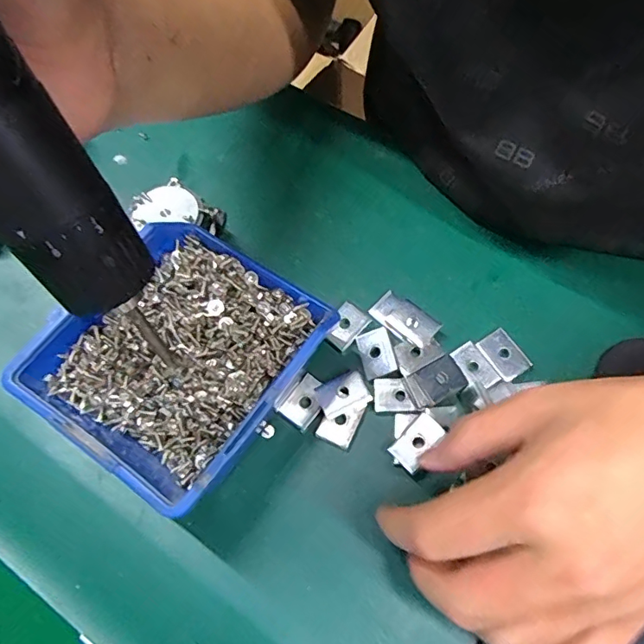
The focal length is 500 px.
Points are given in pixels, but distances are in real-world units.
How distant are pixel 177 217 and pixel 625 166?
23.9 cm

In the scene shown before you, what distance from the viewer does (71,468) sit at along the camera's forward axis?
0.889 feet

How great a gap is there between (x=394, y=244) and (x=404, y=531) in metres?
0.196

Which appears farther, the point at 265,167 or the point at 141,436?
the point at 265,167

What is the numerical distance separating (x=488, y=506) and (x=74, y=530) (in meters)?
0.211

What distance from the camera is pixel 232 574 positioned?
0.806 feet

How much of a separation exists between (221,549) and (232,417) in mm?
73

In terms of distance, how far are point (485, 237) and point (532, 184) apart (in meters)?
0.071

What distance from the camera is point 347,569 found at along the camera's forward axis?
245mm

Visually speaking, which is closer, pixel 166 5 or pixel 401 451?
pixel 166 5

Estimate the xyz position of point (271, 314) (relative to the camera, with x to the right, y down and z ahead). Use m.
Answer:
(-0.026, -0.004, 0.260)

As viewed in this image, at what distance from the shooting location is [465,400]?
0.268 meters

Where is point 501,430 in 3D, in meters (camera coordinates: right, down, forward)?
(0.072, 0.043, 0.195)

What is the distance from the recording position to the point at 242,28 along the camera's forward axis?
253 millimetres

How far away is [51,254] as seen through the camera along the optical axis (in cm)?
14.9

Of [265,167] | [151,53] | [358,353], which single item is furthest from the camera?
[265,167]

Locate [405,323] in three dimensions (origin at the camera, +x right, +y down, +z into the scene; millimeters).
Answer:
(49, 1, 288)

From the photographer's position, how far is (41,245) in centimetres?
14.6

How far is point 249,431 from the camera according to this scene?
21.6 cm

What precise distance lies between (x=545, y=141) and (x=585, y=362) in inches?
4.94

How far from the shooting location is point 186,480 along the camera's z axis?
0.237 metres

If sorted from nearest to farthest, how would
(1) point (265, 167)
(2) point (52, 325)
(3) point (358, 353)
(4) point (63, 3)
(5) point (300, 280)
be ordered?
(4) point (63, 3), (2) point (52, 325), (3) point (358, 353), (5) point (300, 280), (1) point (265, 167)

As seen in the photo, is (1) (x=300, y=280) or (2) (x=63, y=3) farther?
(1) (x=300, y=280)
